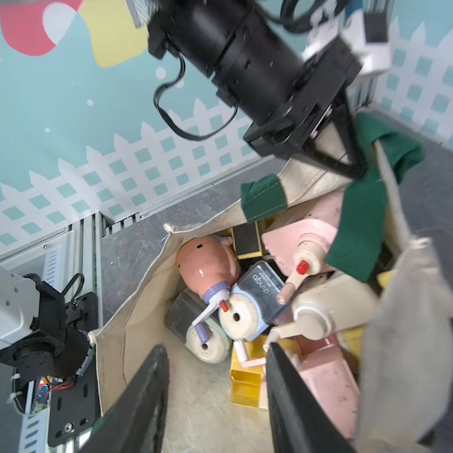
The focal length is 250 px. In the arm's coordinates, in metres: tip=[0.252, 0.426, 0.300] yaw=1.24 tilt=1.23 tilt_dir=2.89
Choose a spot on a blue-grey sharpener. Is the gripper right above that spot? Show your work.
Blue-grey sharpener: pixel (256, 298)
Where the gripper would land: (269, 442)
Gap right in the picture ≈ 0.006 m, after correcting for the viewing angle (in raw pixels, the point is left of the landing spot)
Gap up in the picture ≈ 0.107 m
Picture right, in the arm's axes = (cos(yaw), sin(yaw)) = (cos(1.24), sin(1.24)) = (0.325, 0.946)
Picture up, in the arm's axes = (-sin(yaw), cos(yaw)) = (-0.946, 0.325)
Move = gap right * picture right + gap up * picture up = 0.006 * (0.325, 0.946) + 0.107 * (-0.946, 0.325) = (-0.099, 0.040) m
Target = tip + move = (0.252, 0.426) + (-0.099, 0.040) = (0.153, 0.466) m
Distance to move = sqrt((-0.099)^2 + 0.040^2) = 0.107 m
Lined up (within 0.02 m)? 0.107 >= 0.02, so no
